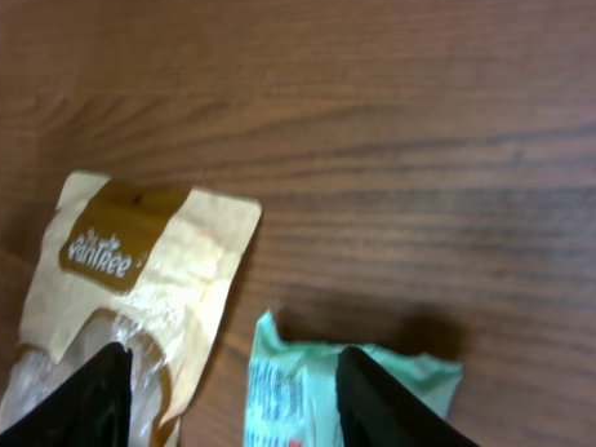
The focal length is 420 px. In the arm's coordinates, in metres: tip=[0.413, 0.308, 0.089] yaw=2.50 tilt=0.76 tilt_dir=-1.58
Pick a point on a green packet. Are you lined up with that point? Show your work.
Green packet: pixel (293, 419)
Going straight down, the gripper lands at: (357, 327)
Error right in the image ~ -0.019 m
Error up in the image ~ -0.033 m
Image right, in the arm's axes = (cos(yaw), sin(yaw)) = (cos(2.50), sin(2.50)) = (-0.801, 0.598)
Image up, in the arm's axes = (-sin(yaw), cos(yaw)) = (-0.598, -0.801)
Move = error right * image right + error up * image up = -0.019 * (-0.801, 0.598) + (-0.033) * (-0.598, -0.801) = (0.035, 0.015) m
New position = tip + move = (0.413, 0.308) + (0.035, 0.015) = (0.448, 0.323) m
Distance to move = sqrt(0.035**2 + 0.015**2) = 0.038 m
Lined up (within 0.02 m)? 0.038 >= 0.02, so no
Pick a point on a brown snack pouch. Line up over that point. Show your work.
Brown snack pouch: pixel (143, 244)
Going straight down, the gripper lands at: (357, 327)
Error right in the image ~ -0.101 m
Error up in the image ~ 0.037 m
Image right, in the arm's axes = (cos(yaw), sin(yaw)) = (cos(2.50), sin(2.50)) = (-0.801, 0.598)
Image up, in the arm's axes = (-sin(yaw), cos(yaw)) = (-0.598, -0.801)
Move = error right * image right + error up * image up = -0.101 * (-0.801, 0.598) + 0.037 * (-0.598, -0.801) = (0.059, -0.090) m
New position = tip + move = (0.413, 0.308) + (0.059, -0.090) = (0.472, 0.218) m
Distance to move = sqrt(0.059**2 + (-0.090)**2) = 0.108 m
Already lined up (within 0.02 m)? 0.108 >= 0.02, so no
